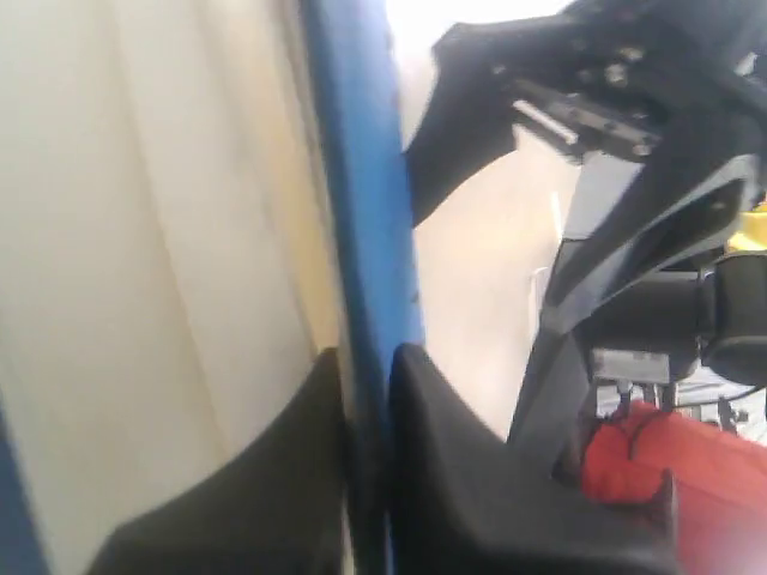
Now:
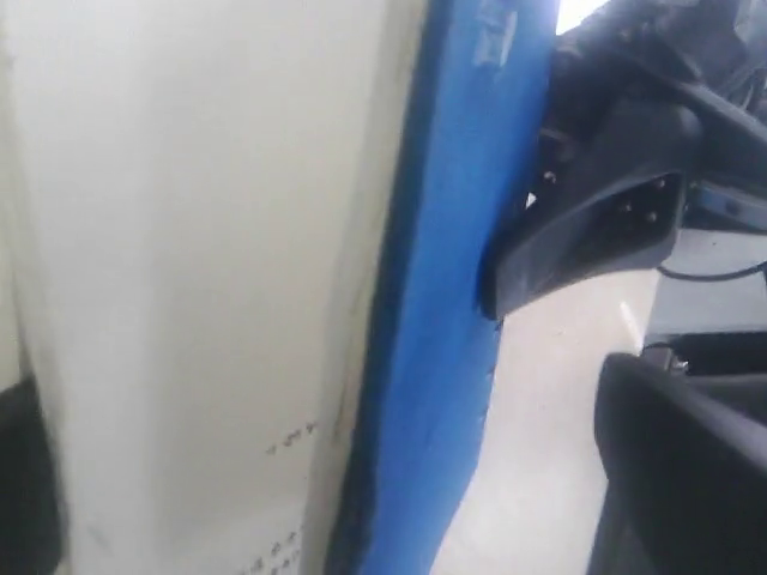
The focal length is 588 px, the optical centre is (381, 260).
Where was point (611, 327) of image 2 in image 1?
[544, 217]
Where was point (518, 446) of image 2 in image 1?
[469, 328]
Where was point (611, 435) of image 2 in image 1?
on the gripper
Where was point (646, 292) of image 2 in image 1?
[570, 187]
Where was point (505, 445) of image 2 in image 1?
[459, 326]
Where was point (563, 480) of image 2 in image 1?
[500, 364]
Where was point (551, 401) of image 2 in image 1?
[497, 286]
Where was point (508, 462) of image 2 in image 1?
[461, 345]
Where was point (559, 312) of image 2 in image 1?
[509, 194]
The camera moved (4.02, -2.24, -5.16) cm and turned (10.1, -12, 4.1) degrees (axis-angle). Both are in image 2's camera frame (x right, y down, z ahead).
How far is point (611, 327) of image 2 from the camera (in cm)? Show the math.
Match in image 1: (544, 217)
Lens distortion: small
With the camera's turn undone = (544, 217) rotated by (-10.1, 12, -4.1) degrees = (687, 305)
Shift in x = 687 - 611 = 76 px
Pixels from centre = 687 - 381 = 306 px
Depth = (focal length * move right - pixels from centre * move ahead) / shift = (588 * 4.02 - 306 * (-5.16)) / 76 = (2363.76 - (-1578.96)) / 76 = 3942.72 / 76 = 51.9 cm
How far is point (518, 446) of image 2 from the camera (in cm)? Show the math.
Match in image 1: (469, 328)
Lens distortion: small
With the camera's turn undone = (469, 328) rotated by (-10.1, 12, -4.1) degrees = (616, 432)
Shift in x = 616 - 518 = 98 px
Pixels from centre = 616 - 381 = 235 px
Depth = (focal length * move right - pixels from centre * move ahead) / shift = (588 * 4.02 - 235 * (-5.16)) / 98 = (2363.76 - (-1212.6)) / 98 = 3576.36 / 98 = 36.5 cm
